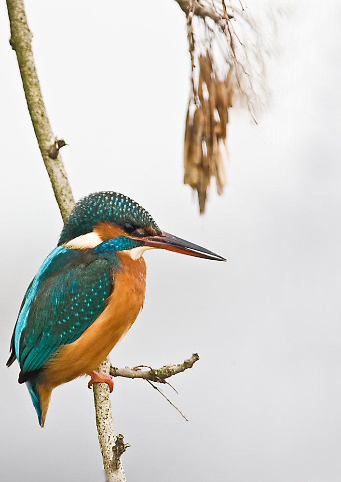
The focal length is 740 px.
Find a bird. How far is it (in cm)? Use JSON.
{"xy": [88, 293], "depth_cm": 37.1}
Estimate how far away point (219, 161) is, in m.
0.414
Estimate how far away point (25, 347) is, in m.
0.374
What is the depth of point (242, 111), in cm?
43.2
